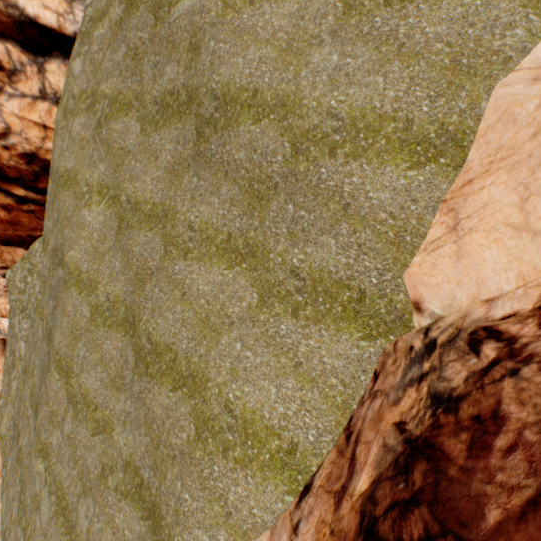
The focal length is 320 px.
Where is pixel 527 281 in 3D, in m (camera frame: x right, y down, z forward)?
(3.48, 0.16, 4.17)

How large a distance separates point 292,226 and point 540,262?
4074mm

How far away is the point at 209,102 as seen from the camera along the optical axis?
8.22m

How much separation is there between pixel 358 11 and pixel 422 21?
52.8 inches

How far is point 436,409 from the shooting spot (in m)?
3.79

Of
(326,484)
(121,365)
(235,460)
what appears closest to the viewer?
(326,484)

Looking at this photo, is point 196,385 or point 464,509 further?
point 196,385

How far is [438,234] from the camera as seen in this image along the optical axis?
5.19m

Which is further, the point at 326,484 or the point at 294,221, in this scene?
the point at 294,221

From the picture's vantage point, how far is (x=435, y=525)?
2392 mm

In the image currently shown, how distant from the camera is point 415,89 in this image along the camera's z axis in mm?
5755

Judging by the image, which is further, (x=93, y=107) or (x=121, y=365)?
(x=93, y=107)

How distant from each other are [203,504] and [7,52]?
19.4 meters

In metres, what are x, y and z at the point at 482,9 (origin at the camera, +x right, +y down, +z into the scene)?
(3.61, -4.41, 5.49)

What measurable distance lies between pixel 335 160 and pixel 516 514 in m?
5.58

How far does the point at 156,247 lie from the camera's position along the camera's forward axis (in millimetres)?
8886

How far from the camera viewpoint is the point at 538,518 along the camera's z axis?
179 centimetres

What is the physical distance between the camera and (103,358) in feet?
32.2

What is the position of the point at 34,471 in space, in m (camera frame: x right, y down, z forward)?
(-8.75, 7.52, 11.91)

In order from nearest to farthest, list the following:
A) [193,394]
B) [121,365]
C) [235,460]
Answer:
[235,460], [193,394], [121,365]

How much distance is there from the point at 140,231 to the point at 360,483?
8384 millimetres

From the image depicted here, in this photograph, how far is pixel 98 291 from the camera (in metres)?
10.7

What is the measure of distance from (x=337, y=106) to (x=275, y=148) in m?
1.44
